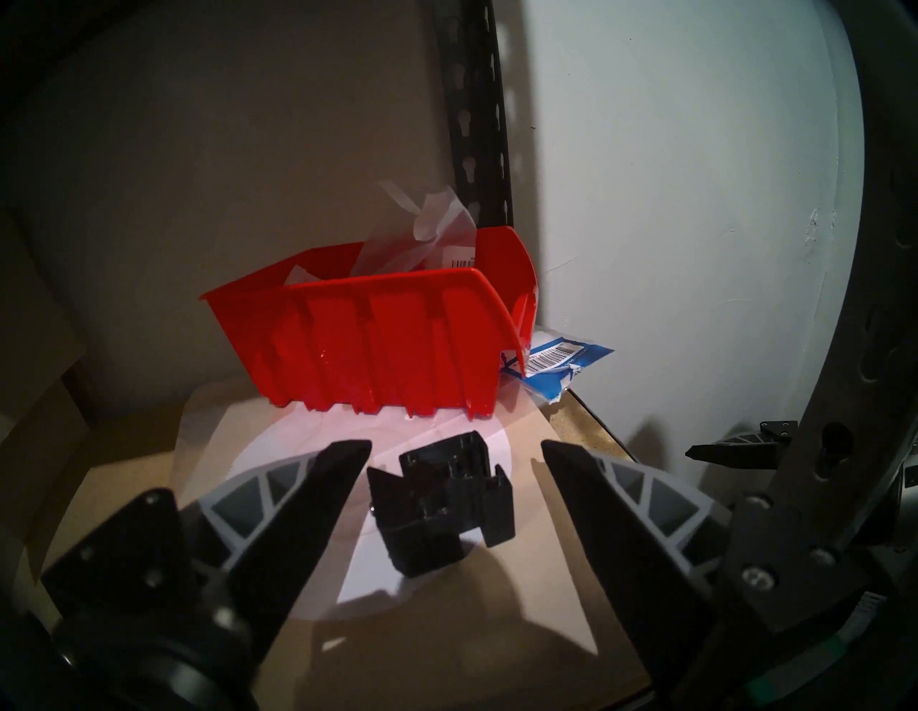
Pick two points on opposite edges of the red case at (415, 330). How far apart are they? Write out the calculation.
True size ≈ 16.4 cm
Endpoints: (235, 350), (534, 317)
Apparent size = √((534 - 235)² + (350 - 317)²) = 301 px
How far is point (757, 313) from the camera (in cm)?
49.9
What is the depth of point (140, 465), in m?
0.232
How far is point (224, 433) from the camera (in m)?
0.186
